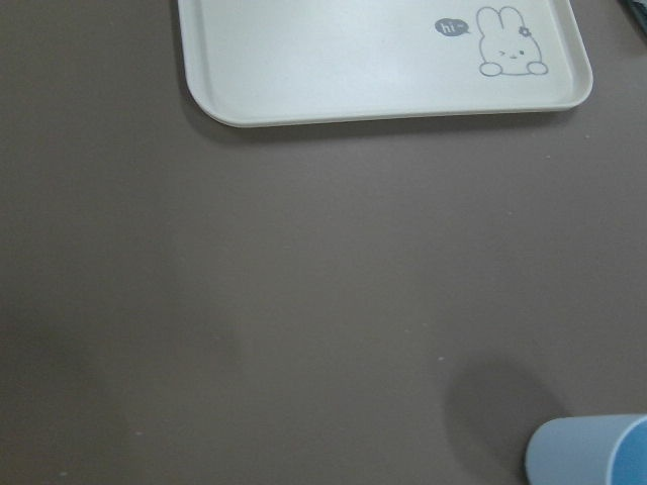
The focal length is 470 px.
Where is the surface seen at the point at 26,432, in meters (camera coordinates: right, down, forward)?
(-0.159, 0.100, 0.249)

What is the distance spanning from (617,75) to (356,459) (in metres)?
0.37

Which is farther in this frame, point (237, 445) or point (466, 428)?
point (466, 428)

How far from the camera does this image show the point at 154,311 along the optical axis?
27.7cm

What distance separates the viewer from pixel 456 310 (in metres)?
0.31

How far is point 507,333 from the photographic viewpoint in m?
0.32

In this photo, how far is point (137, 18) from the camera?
0.32 m

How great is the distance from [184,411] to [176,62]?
225 millimetres

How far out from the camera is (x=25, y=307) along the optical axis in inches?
10.39

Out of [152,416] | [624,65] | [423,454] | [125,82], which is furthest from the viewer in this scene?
[624,65]

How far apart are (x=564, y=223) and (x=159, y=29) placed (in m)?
0.32

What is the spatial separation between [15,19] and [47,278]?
17.4 centimetres

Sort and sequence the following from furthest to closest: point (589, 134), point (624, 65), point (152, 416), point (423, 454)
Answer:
point (624, 65), point (589, 134), point (423, 454), point (152, 416)

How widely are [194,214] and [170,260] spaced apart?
32 millimetres

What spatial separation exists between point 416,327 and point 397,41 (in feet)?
0.70

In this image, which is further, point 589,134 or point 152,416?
point 589,134

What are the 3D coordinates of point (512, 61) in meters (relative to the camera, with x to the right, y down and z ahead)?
(0.148, -0.145, 0.369)

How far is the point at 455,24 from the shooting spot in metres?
0.37

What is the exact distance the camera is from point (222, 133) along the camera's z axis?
1.022 ft

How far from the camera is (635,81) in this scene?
15.44 inches

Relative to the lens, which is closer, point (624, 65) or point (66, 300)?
point (66, 300)

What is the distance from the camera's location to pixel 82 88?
301mm

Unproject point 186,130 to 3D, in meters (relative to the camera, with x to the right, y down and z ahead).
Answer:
(-0.090, -0.075, 0.307)
